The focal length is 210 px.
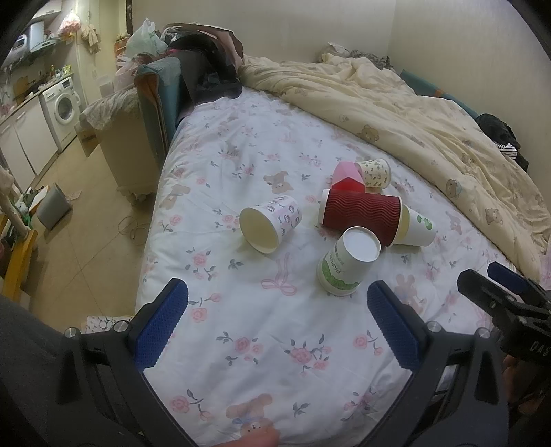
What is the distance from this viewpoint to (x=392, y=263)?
309 millimetres

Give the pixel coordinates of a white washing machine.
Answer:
(64, 103)

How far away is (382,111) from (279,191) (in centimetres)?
49.0

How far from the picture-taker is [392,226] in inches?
11.01

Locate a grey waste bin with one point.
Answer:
(53, 206)

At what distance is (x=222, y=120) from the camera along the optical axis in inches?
21.29

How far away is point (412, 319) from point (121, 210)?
1.22 m

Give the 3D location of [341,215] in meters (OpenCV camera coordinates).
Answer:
(0.098, -0.008, 0.310)

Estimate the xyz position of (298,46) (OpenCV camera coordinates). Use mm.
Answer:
(158, -1303, 1181)

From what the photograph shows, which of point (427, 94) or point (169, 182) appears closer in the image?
point (169, 182)

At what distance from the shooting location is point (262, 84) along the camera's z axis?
0.77 metres

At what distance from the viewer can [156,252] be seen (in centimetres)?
26.2

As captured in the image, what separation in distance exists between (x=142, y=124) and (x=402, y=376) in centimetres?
91.6

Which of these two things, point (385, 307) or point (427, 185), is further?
point (427, 185)

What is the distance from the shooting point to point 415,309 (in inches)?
9.78

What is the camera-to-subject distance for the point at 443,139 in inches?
21.63

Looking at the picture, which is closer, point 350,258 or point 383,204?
point 350,258

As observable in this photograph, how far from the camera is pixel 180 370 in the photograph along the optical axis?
6.40 inches

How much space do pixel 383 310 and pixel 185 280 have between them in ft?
0.78
